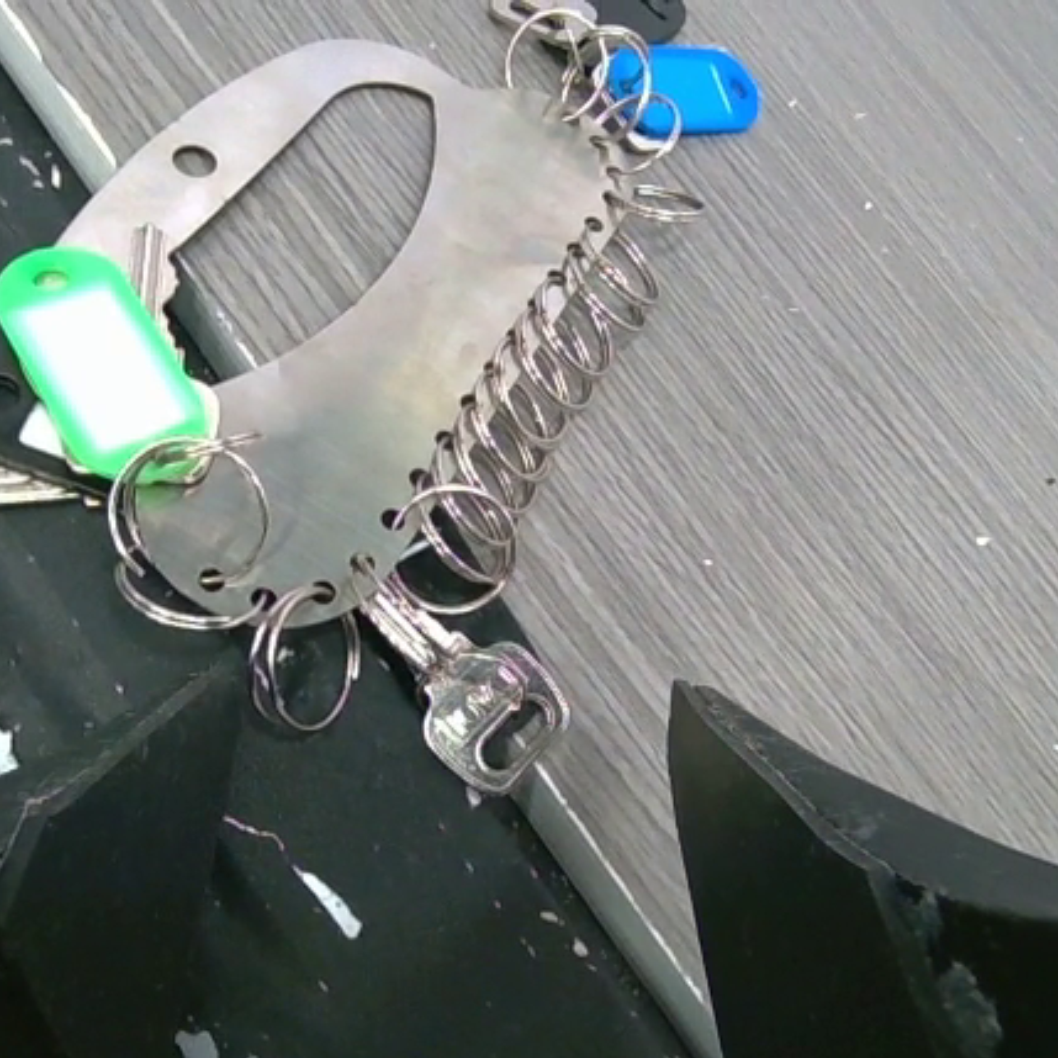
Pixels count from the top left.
Q1. Is the green tag near [107, 376] small enough across to fit between gripper fingers set to 1.1cm?
A. Yes
B. No
A1. B

Q2. If the robot picked up the blue tag near [699, 80] and carried it to the green tag near [107, 376], would that object end up farther from the camera or closer to it than where it started?
A. farther
B. closer
A2. B

Q3. In relation to the green tag near [107, 376], is the blue tag near [699, 80] right or left in the image?
A. left
B. right
A3. B

Q4. Image-space vertical direction needed to move the blue tag near [699, 80] onto the green tag near [107, 376]: up or down?
A. down
B. up
A4. A

